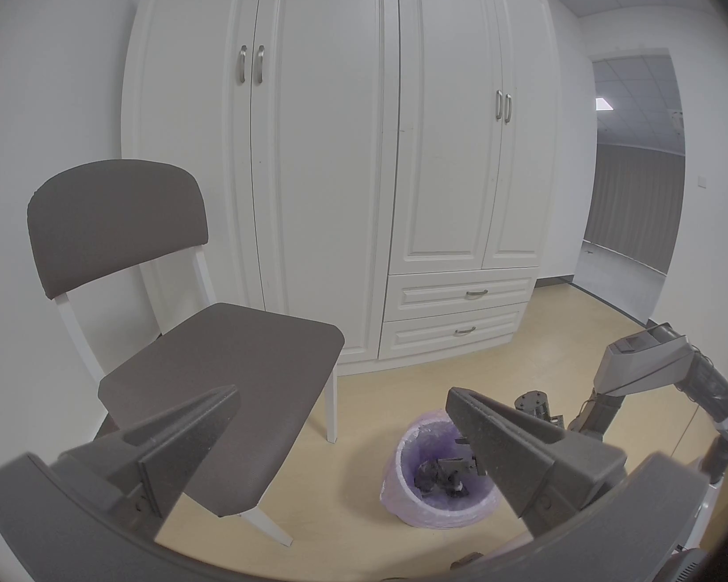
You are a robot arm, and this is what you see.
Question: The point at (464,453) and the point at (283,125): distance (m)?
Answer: 0.920 m

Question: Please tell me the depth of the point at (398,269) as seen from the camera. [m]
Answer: 0.753 m

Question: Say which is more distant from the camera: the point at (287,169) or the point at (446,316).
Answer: the point at (446,316)

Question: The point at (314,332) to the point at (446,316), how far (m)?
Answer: 0.621 m

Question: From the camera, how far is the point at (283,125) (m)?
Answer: 0.475 m

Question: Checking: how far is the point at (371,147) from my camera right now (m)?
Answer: 0.560 m

